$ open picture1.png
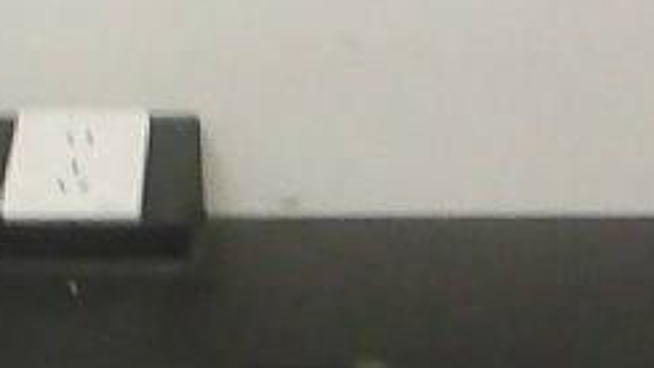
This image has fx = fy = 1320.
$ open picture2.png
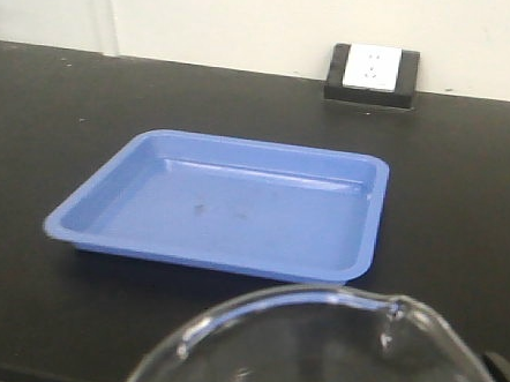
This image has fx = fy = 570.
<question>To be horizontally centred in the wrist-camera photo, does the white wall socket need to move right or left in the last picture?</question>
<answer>left</answer>
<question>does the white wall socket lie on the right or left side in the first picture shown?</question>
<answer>left</answer>
